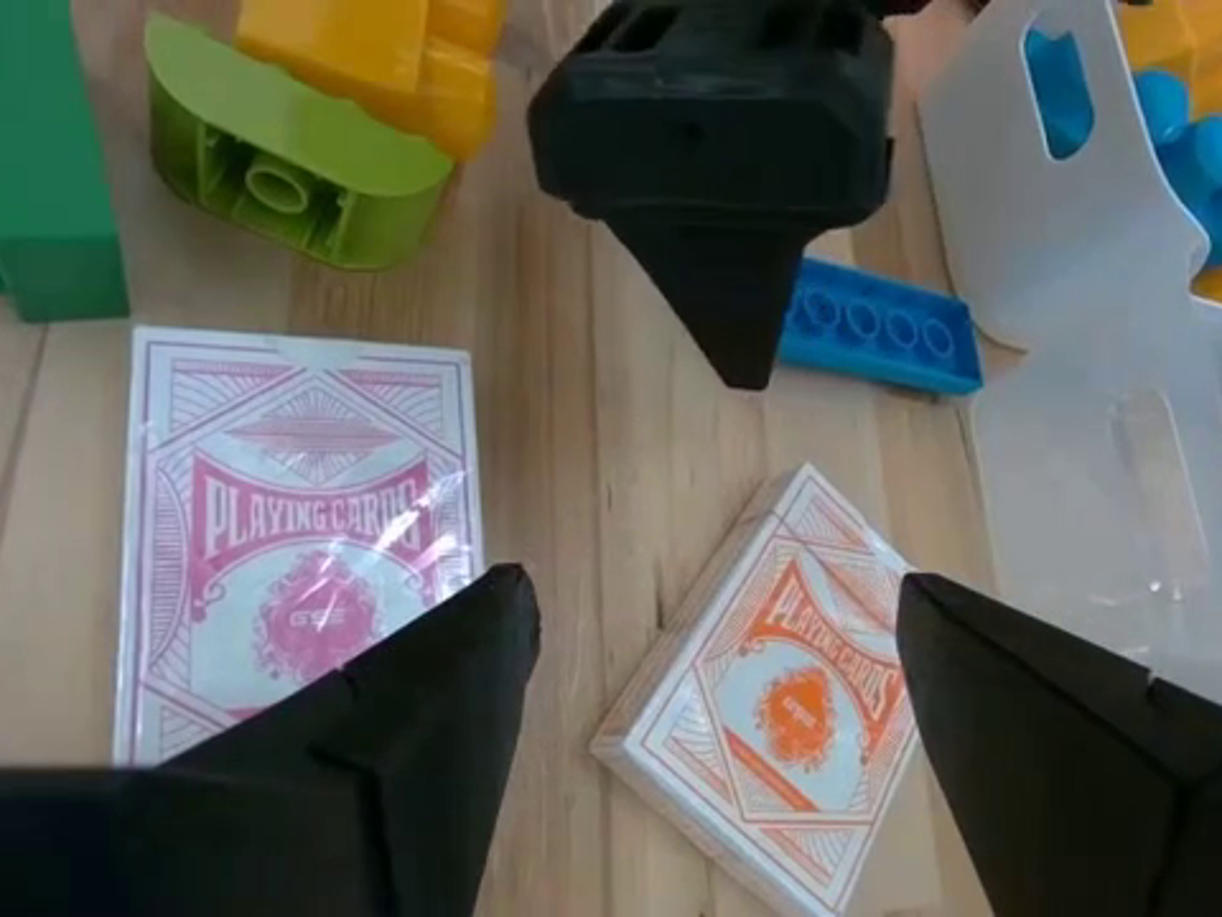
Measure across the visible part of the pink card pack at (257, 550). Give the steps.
True size ≈ 6.4 cm
Opposite edges: (124, 544), (482, 561)
Size in the image = √((482 - 124)² + (561 - 544)²) = 358 px
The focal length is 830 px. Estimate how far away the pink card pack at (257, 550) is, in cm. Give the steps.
Distance = focal length × true size / size in the image = 830 × 6.4 / 358 = 14.8 cm
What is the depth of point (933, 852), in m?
0.223
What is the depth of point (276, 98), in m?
0.170
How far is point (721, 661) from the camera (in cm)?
19.0
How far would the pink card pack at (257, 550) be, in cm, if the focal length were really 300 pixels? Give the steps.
Distance = focal length × true size / size in the image = 300 × 6.4 / 358 = 5.4 cm
